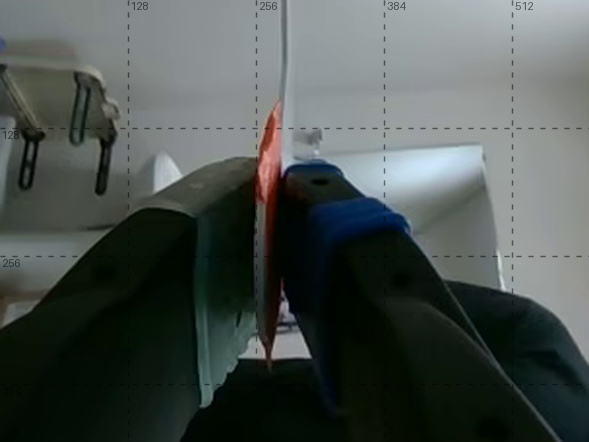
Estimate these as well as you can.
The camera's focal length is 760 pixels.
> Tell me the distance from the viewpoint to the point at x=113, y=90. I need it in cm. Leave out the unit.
233.8
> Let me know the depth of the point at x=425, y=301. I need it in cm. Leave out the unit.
8.7
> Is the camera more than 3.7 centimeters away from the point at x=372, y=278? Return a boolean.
True
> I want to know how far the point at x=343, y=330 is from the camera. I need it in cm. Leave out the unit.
10.1
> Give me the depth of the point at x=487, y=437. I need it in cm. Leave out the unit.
6.6
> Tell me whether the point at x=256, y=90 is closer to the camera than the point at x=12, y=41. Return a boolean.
False
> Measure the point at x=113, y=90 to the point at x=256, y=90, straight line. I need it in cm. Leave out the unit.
44.2
